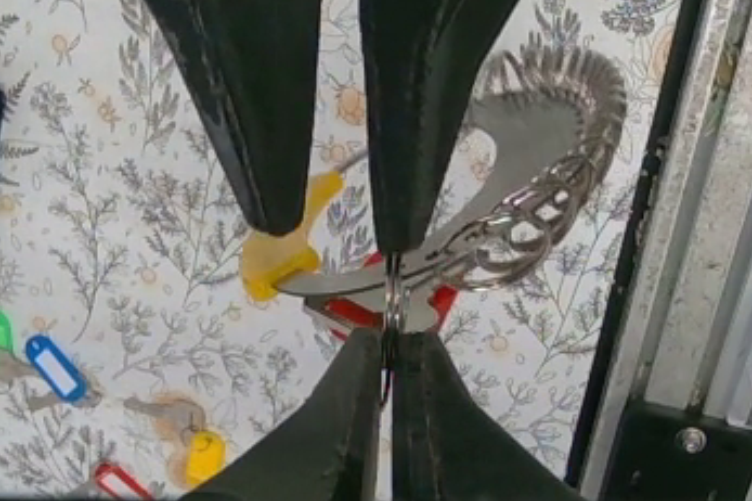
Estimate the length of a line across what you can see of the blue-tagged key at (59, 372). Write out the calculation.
Physical size ≈ 4.7 cm
Opposite edges: (31, 339), (81, 397)
Apparent size = √((81 − 31)² + (397 − 339)²) = 77 px
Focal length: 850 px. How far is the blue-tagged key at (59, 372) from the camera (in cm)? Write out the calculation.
Distance = focal length × physical size / apparent size = 850 × 4.7 / 77 = 51.9 cm
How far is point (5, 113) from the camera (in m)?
0.46
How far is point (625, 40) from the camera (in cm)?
37.4
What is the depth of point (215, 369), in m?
0.50
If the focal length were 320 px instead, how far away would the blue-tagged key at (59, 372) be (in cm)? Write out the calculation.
Distance = focal length × physical size / apparent size = 320 × 4.7 / 77 = 19.5 cm
